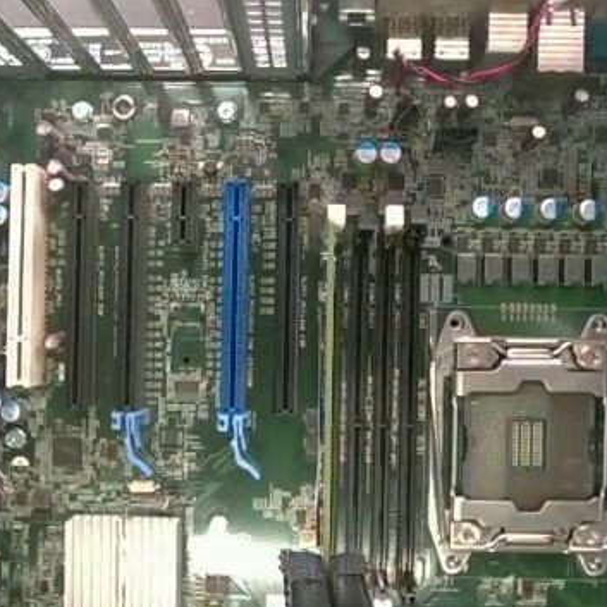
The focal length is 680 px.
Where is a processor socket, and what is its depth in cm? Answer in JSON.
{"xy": [530, 468], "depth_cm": 26.6}
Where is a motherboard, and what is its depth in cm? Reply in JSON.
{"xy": [382, 322], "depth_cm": 26.9}
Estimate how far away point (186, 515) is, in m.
0.272
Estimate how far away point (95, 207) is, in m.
0.271
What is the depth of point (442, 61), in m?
0.260
